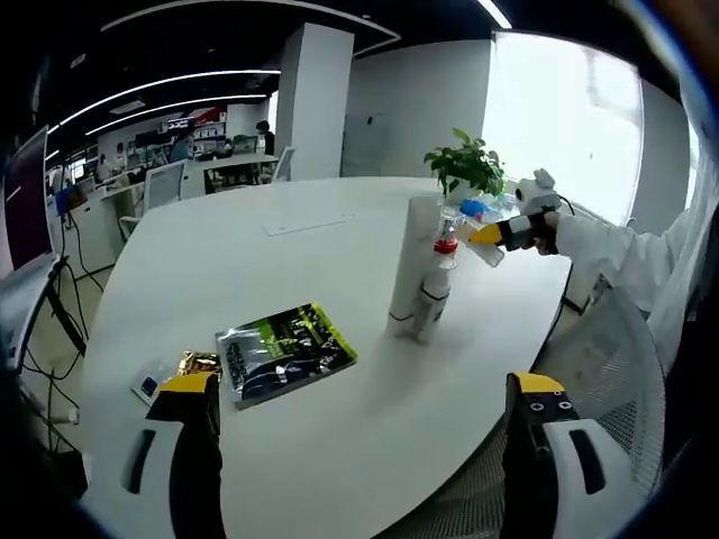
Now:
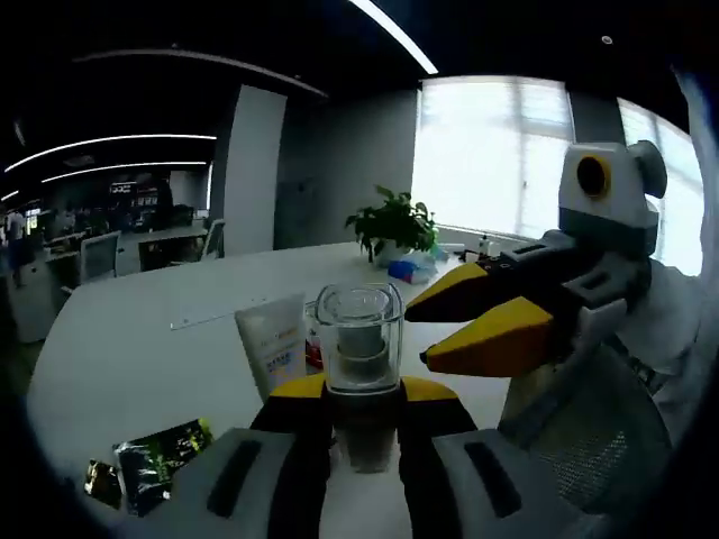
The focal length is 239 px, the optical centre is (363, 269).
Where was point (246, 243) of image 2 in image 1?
[314, 171]
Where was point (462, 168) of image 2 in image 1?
[532, 125]
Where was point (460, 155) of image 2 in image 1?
[531, 112]
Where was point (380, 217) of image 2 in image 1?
[456, 158]
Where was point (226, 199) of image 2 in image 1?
[294, 128]
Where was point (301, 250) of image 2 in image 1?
[376, 179]
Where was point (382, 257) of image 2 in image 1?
[455, 195]
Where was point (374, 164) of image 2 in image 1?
[446, 106]
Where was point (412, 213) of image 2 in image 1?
[486, 160]
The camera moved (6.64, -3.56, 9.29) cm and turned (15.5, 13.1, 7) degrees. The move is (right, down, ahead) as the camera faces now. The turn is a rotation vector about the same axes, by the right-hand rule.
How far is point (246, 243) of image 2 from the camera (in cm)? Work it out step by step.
Match in image 1: (314, 171)
Lens distortion: too large to triangulate
Estimated depth: about 277.5 cm
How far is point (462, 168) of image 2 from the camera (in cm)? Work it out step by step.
Match in image 1: (532, 125)
Lens distortion: too large to triangulate
Estimated depth: about 220.2 cm
